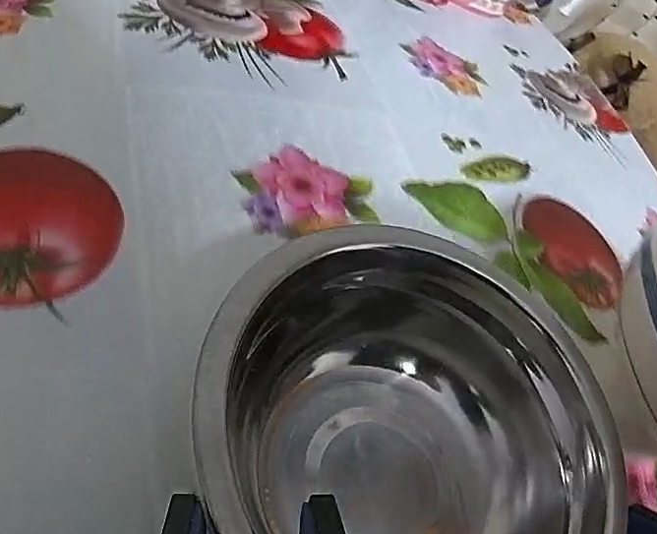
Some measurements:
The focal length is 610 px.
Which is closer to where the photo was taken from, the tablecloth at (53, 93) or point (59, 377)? point (59, 377)
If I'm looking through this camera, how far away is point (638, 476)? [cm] 21.8
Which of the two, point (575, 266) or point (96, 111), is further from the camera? point (575, 266)
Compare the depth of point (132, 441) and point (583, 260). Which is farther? point (583, 260)
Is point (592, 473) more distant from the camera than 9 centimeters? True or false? true
